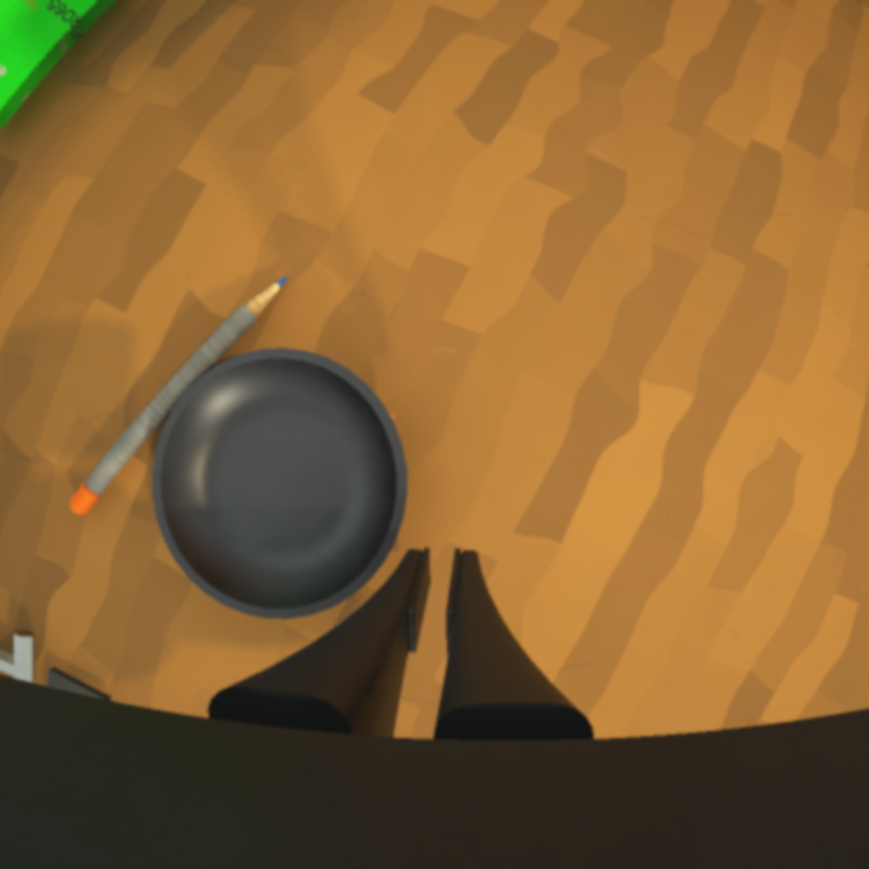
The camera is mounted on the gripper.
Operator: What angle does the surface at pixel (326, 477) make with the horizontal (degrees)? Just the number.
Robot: 0
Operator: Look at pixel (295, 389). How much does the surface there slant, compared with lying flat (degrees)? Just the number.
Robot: 34
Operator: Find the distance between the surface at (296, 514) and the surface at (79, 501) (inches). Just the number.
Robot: 3.1
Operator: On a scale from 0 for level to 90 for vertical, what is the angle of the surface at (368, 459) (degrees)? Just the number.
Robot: 34
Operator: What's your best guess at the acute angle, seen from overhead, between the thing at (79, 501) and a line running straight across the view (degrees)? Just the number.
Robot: 44
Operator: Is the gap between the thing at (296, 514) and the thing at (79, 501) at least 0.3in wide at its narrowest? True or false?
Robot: True
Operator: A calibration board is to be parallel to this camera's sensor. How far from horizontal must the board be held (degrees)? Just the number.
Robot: 5
